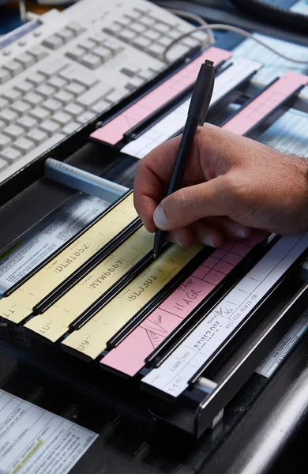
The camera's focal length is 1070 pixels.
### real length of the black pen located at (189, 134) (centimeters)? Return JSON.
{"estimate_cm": 14.3}

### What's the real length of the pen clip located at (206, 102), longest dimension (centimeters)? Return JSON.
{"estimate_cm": 4.0}

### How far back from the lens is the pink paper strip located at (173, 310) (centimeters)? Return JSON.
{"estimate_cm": 70.5}

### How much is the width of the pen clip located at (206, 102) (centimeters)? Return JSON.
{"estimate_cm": 0.4}

